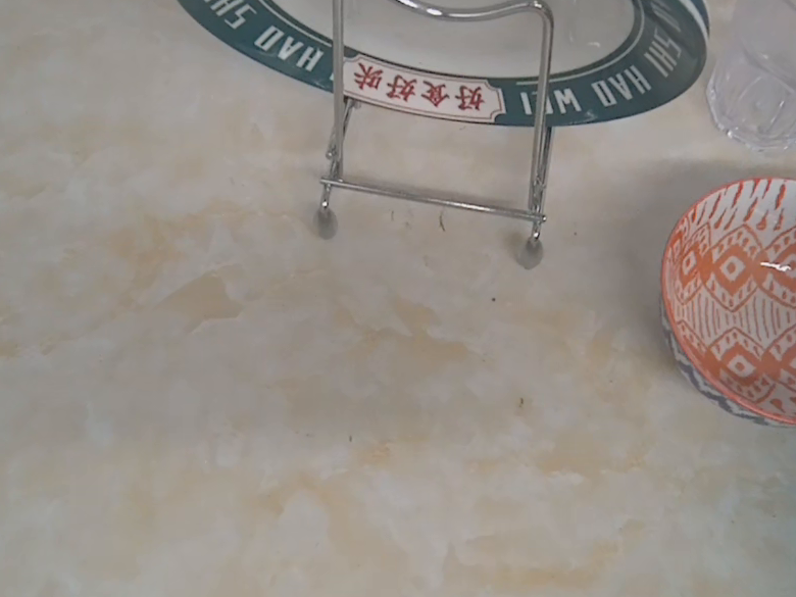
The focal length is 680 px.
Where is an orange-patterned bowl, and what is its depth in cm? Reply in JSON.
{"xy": [795, 312], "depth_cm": 34.5}
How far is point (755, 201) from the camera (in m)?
0.328
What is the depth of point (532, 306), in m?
0.359
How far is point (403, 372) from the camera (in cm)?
34.5
